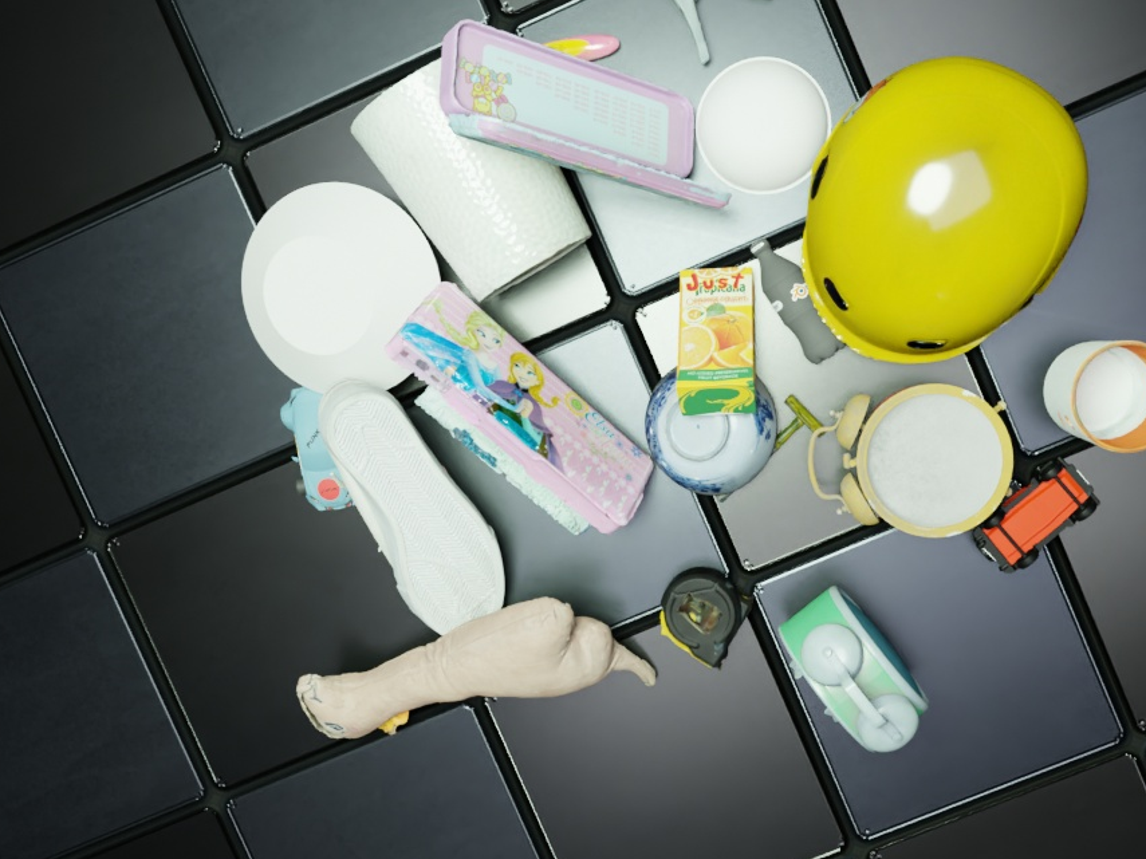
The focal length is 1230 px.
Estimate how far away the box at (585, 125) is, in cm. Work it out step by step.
Opposite edges: (439, 99), (729, 197)
Physical size ≈ 22.7 cm
Size in pixels = sqrt((729 - 439)^2 + (197 - 99)^2) = 306 px
Depth = focal length * physical size / size in pixels = 1230 * 22.7 / 306 = 91.2 cm
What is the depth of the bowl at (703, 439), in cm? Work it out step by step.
Opposite edges: (645, 431), (778, 431)
Physical size ≈ 10.7 cm
Size in pixels = 778 - 645 = 133 px
Depth = focal length * physical size / size in pixels = 1230 * 10.7 / 133 = 99.0 cm
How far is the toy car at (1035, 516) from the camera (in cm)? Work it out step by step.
Opposite edges: (988, 559), (1084, 477)
Physical size ≈ 10.1 cm
Size in pixels = sqrt((1084 - 988)^2 + (559 - 477)^2) = 126 px
Depth = focal length * physical size / size in pixels = 1230 * 10.1 / 126 = 98.6 cm
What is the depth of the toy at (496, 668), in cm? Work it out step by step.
Opposite edges: (300, 705), (625, 646)
Physical size ≈ 27.3 cm
Size in pixels = sqrt((625 - 300)^2 + (705 - 646)^2) = 330 px
Depth = focal length * physical size / size in pixels = 1230 * 27.3 / 330 = 101.8 cm
